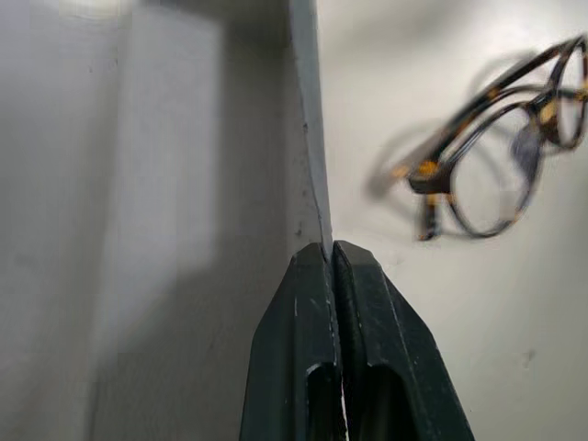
**Question:** Is pixel (x=369, y=28) out past 40 centimeters from the camera? Answer yes or no.
**Answer:** no

**Question:** I'm wondering how far pixel (x=19, y=339) is from pixel (x=369, y=28). Measure in cm. Reply in plain English.
**Answer:** As the crow flies, pixel (x=369, y=28) to pixel (x=19, y=339) is 17.5 centimeters.

**Question:** Find the distance between pixel (x=2, y=222) and the camera. Measure in cm. Reply in plain English.
**Answer:** The camera is separated from pixel (x=2, y=222) by 10.4 centimeters.

**Question:** How far does pixel (x=482, y=239) sit from pixel (x=491, y=200)? Measure in cm. Reply in plain English.
**Answer:** Taking depth into account, pixel (x=491, y=200) and pixel (x=482, y=239) are 1.9 centimeters apart.

**Question:** Hey, which is nearer the camera, pixel (x=163, y=205) or pixel (x=491, y=200)? Reply in plain English.
**Answer:** Between pixel (x=163, y=205) and pixel (x=491, y=200), the one closer to the camera is pixel (x=163, y=205).

**Question:** From the camera's point of view, which is nearer: pixel (x=373, y=359) or pixel (x=482, y=239)? Reply in plain English.
**Answer:** Weighing pixel (x=373, y=359) against pixel (x=482, y=239) for camera distance, the nearer is pixel (x=373, y=359).

**Question:** Not the pixel distance, the real one: how far is pixel (x=163, y=205) from pixel (x=373, y=359)? Measure in cm. Reply in plain English.
**Answer:** A straight line from pixel (x=163, y=205) to pixel (x=373, y=359) would be 8.3 centimeters long.

**Question:** What's the range from the camera to pixel (x=19, y=339)? Measure in cm. Reply in plain English.
**Answer:** Seen from the camera, pixel (x=19, y=339) lies at a depth of 9.6 centimeters.

